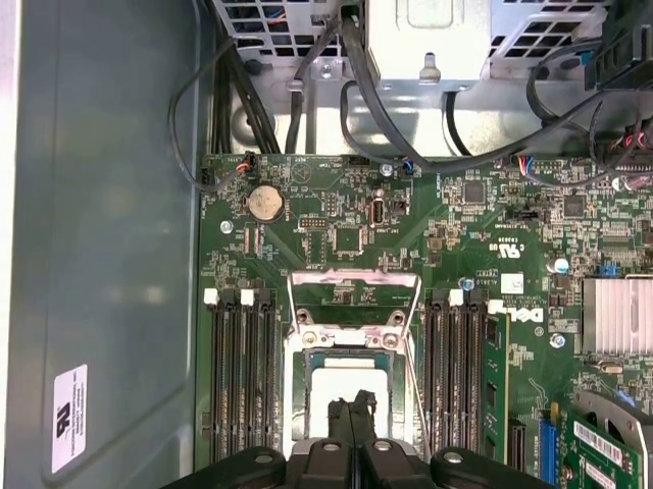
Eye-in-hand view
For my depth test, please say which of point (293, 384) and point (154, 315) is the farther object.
point (293, 384)
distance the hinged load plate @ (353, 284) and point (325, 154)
80 mm
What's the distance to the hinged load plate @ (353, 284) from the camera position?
237 mm
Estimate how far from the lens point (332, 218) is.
242 mm
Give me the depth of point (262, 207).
237 mm
